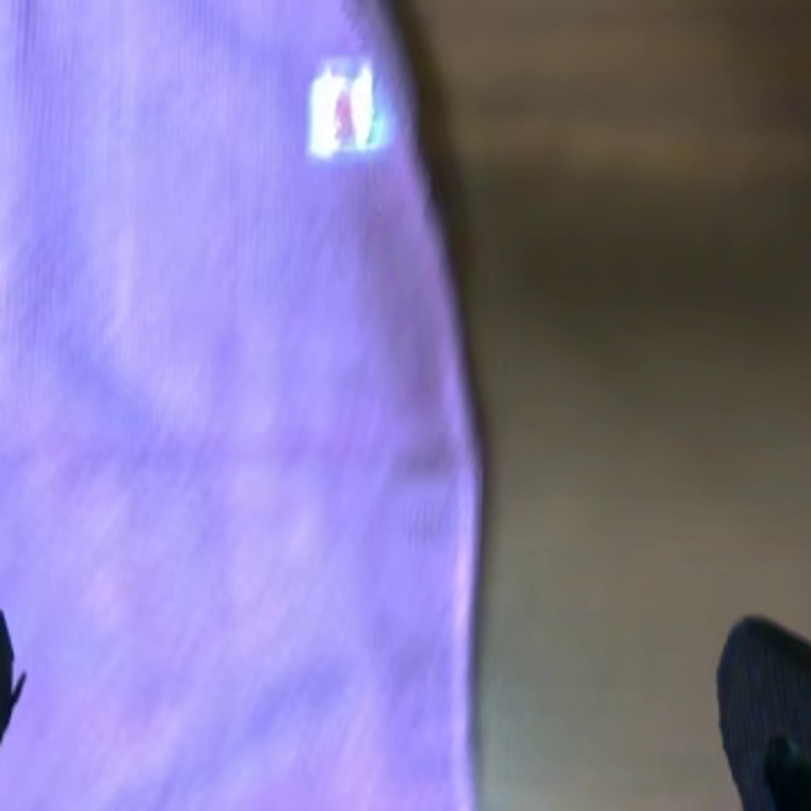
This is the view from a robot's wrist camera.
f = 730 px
[request] How much should the end effector move right or left, up or down, and forward or back to get to the small white tag at (348,109), in cm?
[reply] left: 0.5, up: 6.0 and forward: 15.9
